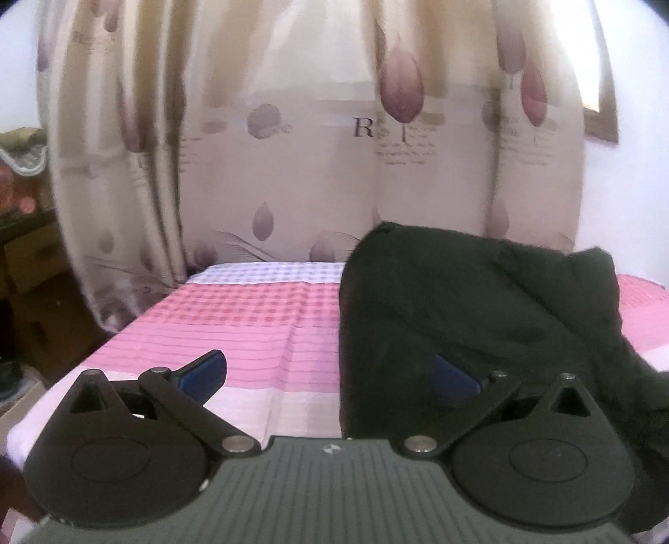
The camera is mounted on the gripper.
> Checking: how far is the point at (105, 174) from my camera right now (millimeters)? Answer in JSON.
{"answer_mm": 658}
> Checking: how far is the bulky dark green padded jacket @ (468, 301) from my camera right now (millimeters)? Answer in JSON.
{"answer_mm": 223}
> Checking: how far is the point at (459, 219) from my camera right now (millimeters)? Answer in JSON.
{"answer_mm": 579}
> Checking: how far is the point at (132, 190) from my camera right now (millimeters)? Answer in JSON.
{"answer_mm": 578}
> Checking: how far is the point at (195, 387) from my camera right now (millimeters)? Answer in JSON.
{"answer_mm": 106}
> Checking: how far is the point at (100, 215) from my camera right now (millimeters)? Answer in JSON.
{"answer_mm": 701}
